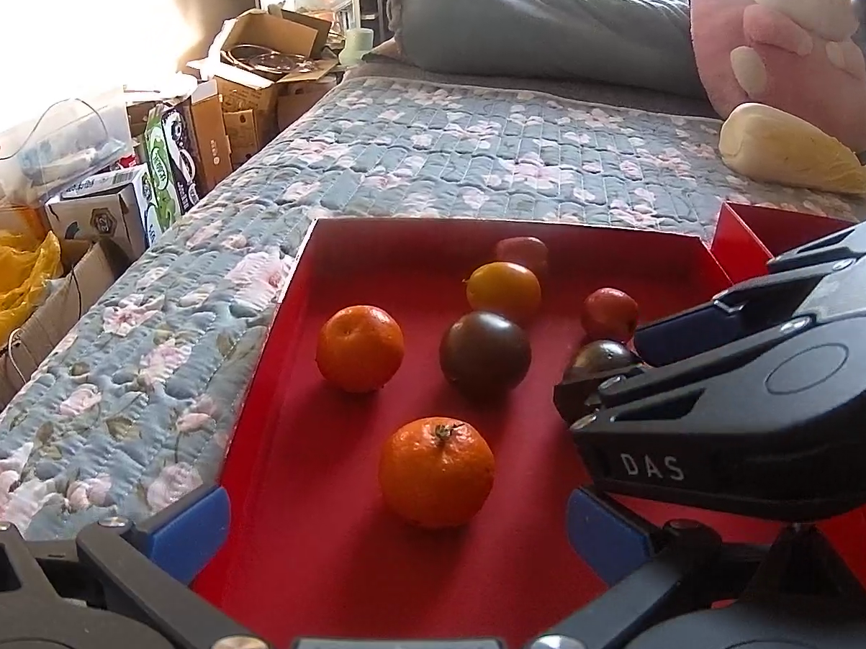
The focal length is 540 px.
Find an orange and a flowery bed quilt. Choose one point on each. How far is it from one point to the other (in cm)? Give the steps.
Orange: at (437, 466), depth ≈ 17.7 cm
Flowery bed quilt: at (125, 421), depth ≈ 22.7 cm
Difference across the image ≈ 14.1 cm
Depth difference = 22.7 - 17.7 = 5.0 cm
Distance = √(difference across the image² + depth difference²) = √(14.1² + 5.0²) = 15.0 cm
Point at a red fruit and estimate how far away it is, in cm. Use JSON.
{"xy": [609, 314], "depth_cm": 25.1}
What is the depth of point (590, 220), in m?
0.37
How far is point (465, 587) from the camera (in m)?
0.17
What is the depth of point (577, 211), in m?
0.38
